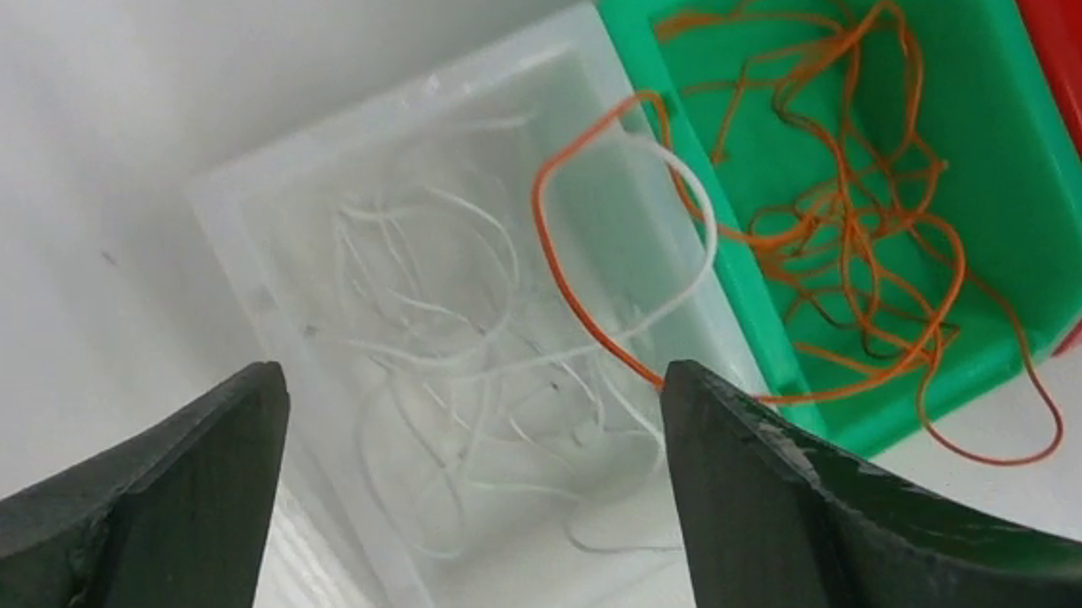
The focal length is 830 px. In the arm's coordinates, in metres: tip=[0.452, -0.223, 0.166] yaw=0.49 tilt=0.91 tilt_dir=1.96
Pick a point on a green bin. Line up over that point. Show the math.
Green bin: at (1037, 98)
Going straight down, the gripper lands at: (424, 334)
Offset right in the image ≈ 0.179 m
Offset up in the image ≈ 0.071 m
Image right, in the arm's axes = (cos(yaw), sin(yaw)) = (cos(0.49), sin(0.49)) = (0.882, 0.471)
Image up, in the arm's axes = (-sin(yaw), cos(yaw)) = (-0.471, 0.882)
Move = offset right · image right + offset up · image up = 0.179 · (0.882, 0.471) + 0.071 · (-0.471, 0.882) = (0.124, 0.147) m
Goal = tip + move = (0.452, -0.223) + (0.124, 0.147) = (0.576, -0.076) m
Length of the move = √(0.124² + 0.147²) = 0.192 m
Lined up before the move (within 0.02 m)? 0.192 ≥ 0.02, so no
